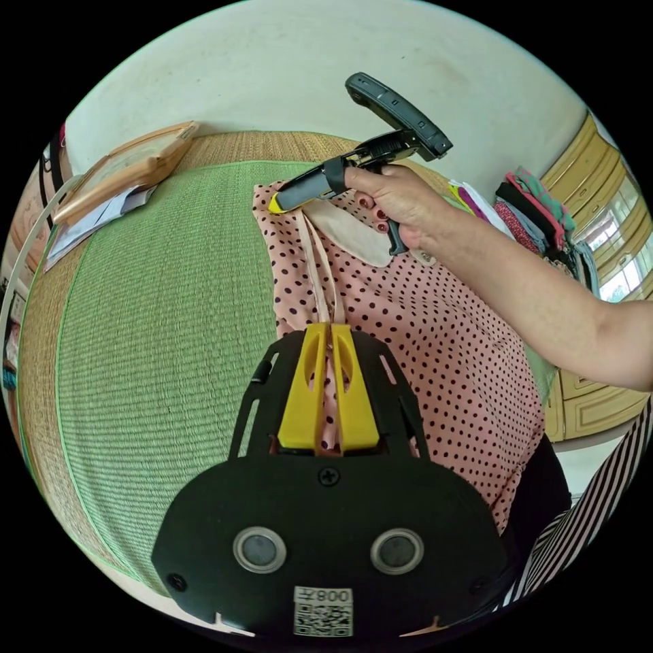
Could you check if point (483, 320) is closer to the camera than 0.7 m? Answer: yep
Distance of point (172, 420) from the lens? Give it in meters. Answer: The camera is 0.131 m from point (172, 420).
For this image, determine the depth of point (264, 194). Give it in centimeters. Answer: About 22.2 cm from the camera.
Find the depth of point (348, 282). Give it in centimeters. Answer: Roughly 22.2 cm.
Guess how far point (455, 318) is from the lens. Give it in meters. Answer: About 0.253 m from the camera.
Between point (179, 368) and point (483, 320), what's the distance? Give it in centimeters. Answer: Looks like 44.3 cm.
